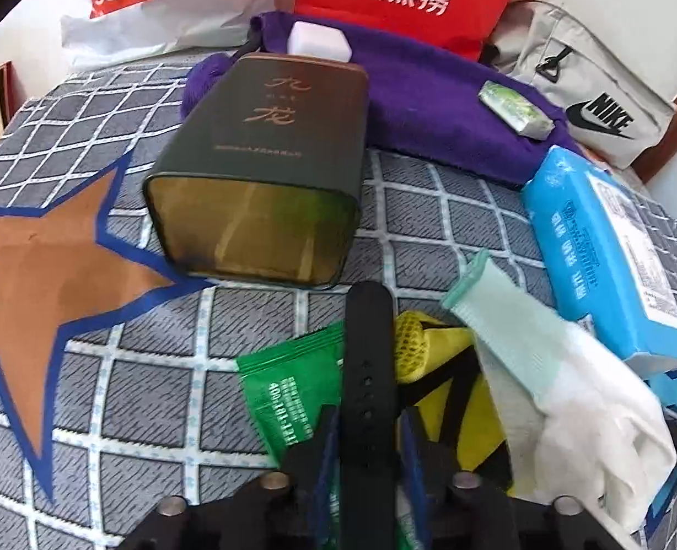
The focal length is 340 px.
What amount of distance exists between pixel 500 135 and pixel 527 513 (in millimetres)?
319

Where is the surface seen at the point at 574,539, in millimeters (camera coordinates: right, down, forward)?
(48, 52, 40)

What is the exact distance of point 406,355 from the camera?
0.120m

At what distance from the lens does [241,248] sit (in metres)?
0.134

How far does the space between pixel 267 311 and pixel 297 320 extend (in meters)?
0.014

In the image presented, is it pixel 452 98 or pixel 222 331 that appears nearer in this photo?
pixel 222 331

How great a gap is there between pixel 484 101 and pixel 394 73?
3.96 inches

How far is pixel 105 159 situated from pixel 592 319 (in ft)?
1.046

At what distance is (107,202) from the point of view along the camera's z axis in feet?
0.531

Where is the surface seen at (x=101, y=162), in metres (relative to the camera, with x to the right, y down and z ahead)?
(-0.161, -0.083, 0.180)

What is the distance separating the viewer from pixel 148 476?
0.314 ft

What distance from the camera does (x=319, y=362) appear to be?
0.393ft

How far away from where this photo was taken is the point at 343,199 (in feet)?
0.359

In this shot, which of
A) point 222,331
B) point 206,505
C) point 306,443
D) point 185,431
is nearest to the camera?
point 206,505

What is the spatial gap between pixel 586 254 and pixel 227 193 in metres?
0.189

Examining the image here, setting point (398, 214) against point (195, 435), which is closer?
point (195, 435)

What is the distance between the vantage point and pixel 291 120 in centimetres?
12.4

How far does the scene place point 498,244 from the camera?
20.2cm

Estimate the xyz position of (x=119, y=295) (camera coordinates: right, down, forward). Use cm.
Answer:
(-10.3, 0.5, 13.5)

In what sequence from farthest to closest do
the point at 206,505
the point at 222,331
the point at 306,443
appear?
the point at 222,331, the point at 306,443, the point at 206,505

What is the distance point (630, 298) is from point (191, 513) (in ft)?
0.670

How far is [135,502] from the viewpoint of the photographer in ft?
0.292

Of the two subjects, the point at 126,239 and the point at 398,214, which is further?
the point at 398,214
